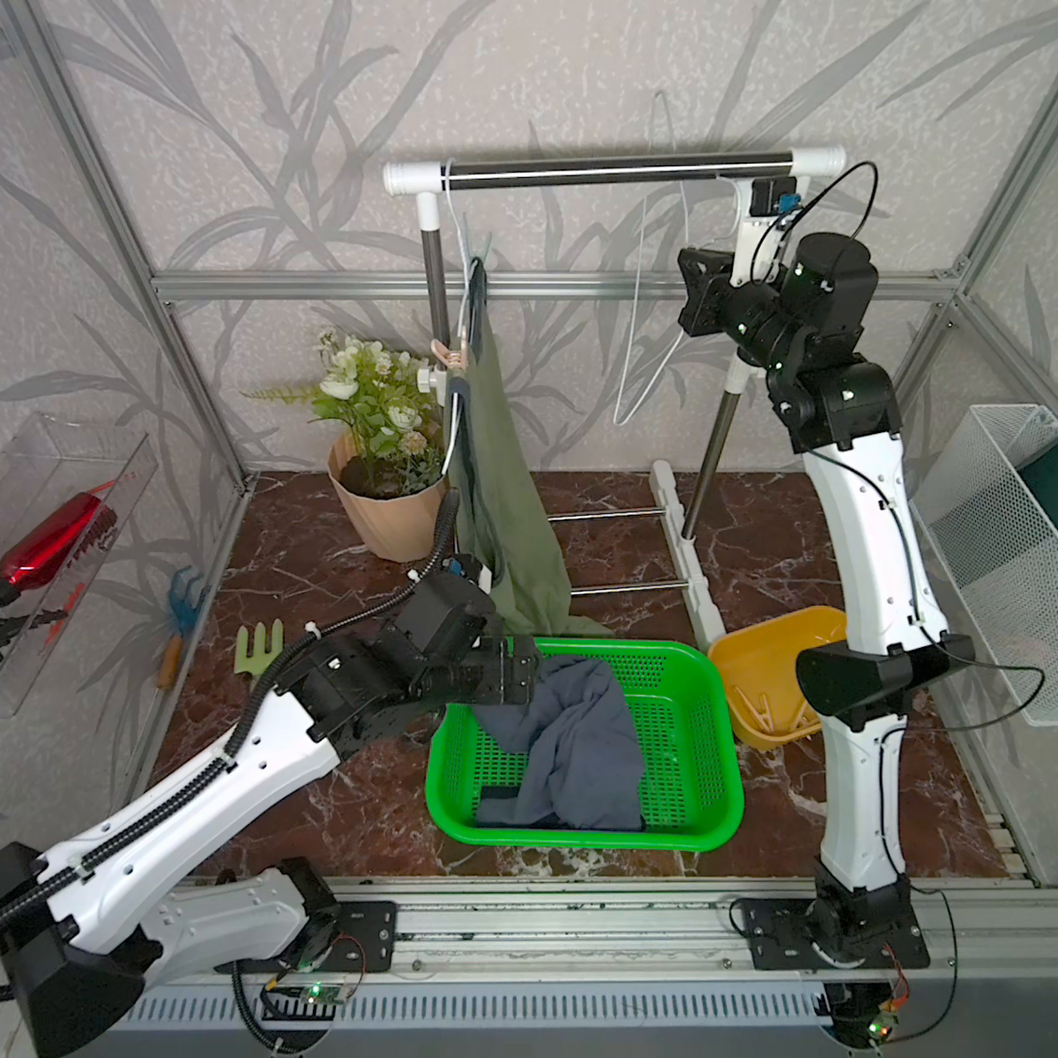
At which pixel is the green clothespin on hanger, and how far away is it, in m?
(487, 253), 0.841 m
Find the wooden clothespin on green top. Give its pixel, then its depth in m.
(450, 360), 0.626 m
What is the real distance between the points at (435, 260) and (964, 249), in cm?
78.6
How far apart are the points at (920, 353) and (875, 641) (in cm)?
72.5
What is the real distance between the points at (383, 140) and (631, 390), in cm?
54.4
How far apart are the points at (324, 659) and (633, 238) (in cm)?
74.9
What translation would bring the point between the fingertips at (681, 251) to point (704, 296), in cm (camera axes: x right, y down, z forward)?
0.1, 7.7, -7.9
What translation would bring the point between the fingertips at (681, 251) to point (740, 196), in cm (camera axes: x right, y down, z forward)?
2.6, -0.4, -10.8
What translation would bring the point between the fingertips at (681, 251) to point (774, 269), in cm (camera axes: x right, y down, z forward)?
6.1, 5.9, -9.9
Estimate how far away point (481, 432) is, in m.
0.77
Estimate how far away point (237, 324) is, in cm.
102.6
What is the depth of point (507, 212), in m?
0.90
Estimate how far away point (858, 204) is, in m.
0.89
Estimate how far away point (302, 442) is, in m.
1.21
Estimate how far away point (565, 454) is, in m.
1.24
